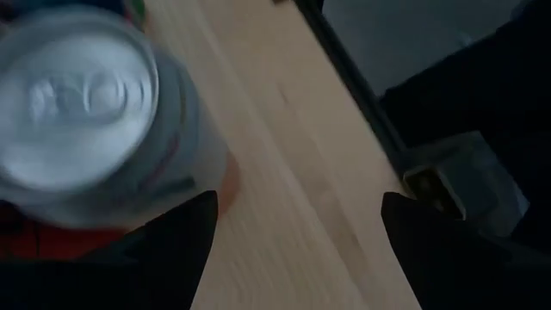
**Question:** For my depth test, please say which of the white-topped can at [81, 102] and the spot at [235, 252] is the farther object.
**Answer:** The spot at [235, 252]

**Question:** For my depth test, please say which of the spot at [207, 98] and the spot at [407, 272] is the farther object.
**Answer:** The spot at [207, 98]

**Question:** For my depth test, please say which of the spot at [356, 75] and the spot at [103, 85] is the farther object.
**Answer:** The spot at [356, 75]

**Question:** How far is the spot at [356, 263] from me, looking through this camera?
**Answer:** 22cm

**Question:** I'd like the distance from the camera to the spot at [279, 151].
**Answer:** 20cm

**Question:** Between the spot at [279, 151] and the white-topped can at [81, 102], what's the distance?
**Answer:** 14cm

